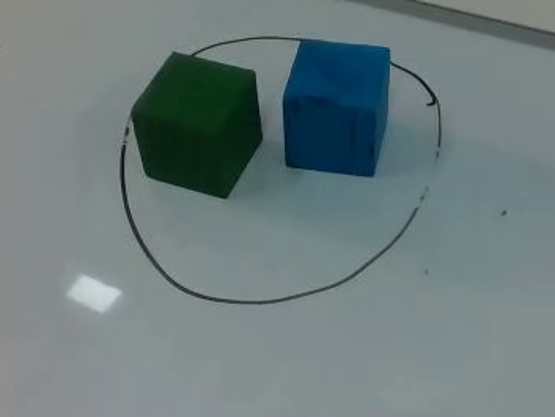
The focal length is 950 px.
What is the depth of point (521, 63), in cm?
57.5
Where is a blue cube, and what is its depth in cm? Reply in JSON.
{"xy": [335, 106], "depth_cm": 47.3}
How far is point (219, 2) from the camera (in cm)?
62.4
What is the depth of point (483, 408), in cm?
42.1
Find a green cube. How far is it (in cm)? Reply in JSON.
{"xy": [198, 123], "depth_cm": 47.3}
